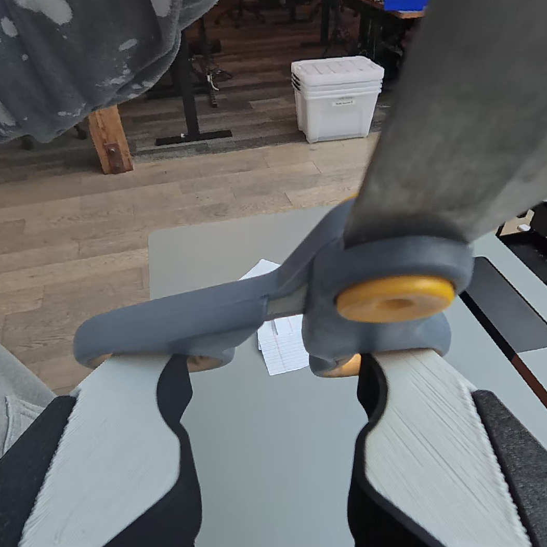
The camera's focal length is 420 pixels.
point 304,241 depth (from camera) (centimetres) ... 8.9
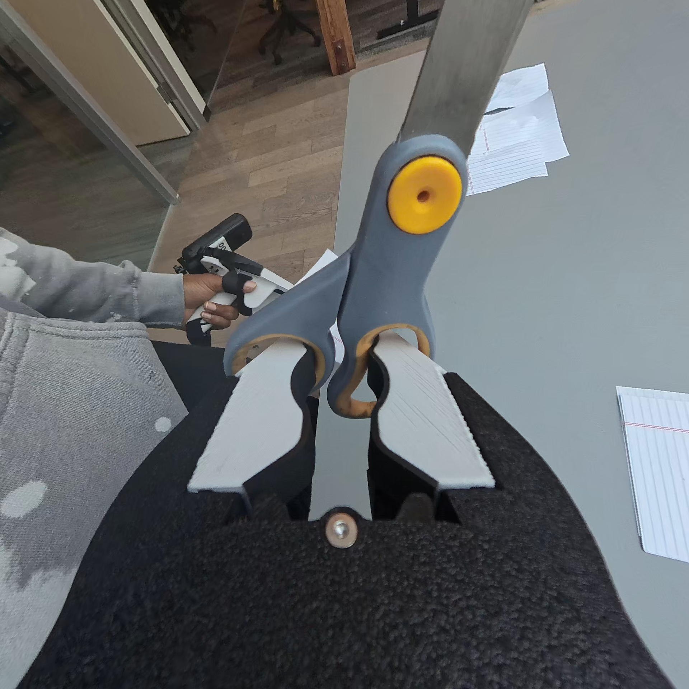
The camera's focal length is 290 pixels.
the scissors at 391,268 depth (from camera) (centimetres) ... 8.3
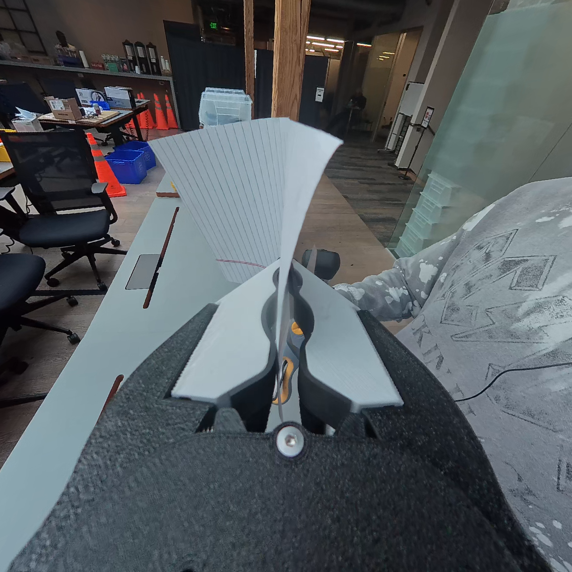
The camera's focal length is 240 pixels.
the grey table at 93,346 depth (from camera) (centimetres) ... 77.4
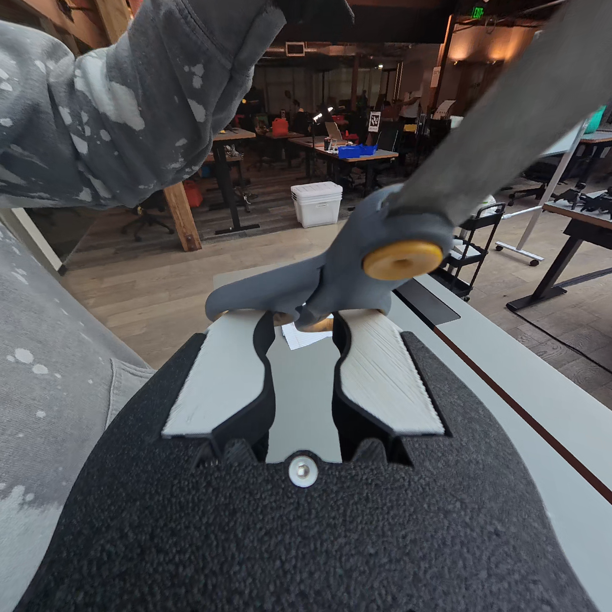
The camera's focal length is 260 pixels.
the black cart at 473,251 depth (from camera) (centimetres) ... 177.5
